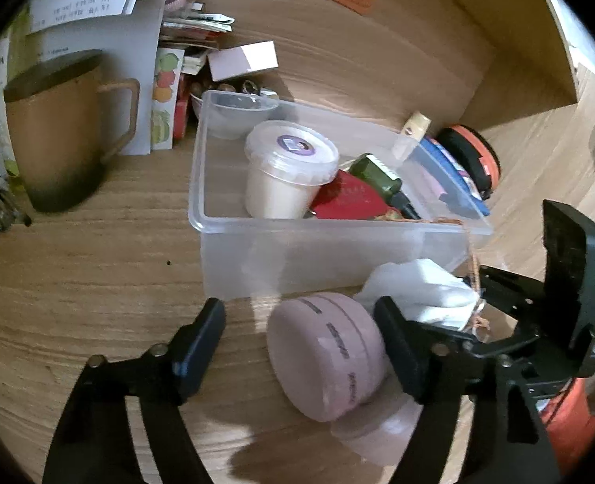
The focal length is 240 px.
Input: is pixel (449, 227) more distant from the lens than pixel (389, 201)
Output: no
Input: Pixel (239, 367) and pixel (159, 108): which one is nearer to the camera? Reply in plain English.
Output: I'd say pixel (239, 367).
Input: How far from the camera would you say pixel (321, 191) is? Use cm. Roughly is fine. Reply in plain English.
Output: Pixel (321, 191) sits about 20 centimetres away.
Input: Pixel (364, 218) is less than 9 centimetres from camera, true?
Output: no
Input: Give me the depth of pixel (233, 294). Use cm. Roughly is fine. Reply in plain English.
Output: Somewhere near 14 centimetres.
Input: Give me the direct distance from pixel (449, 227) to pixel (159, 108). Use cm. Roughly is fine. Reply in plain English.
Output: Looks like 26 centimetres.
